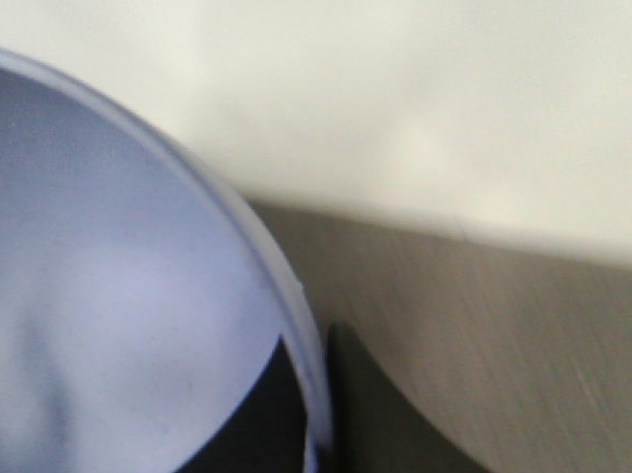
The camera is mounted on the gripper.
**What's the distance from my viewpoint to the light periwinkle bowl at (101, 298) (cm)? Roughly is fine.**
Its depth is about 15 cm.

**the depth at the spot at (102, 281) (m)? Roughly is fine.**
0.15 m.

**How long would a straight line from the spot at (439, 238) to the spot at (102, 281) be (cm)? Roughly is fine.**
33 cm

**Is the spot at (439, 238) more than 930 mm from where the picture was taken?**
no

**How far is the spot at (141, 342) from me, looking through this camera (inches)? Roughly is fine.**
6 in from the camera.

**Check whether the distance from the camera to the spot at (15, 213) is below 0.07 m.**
no

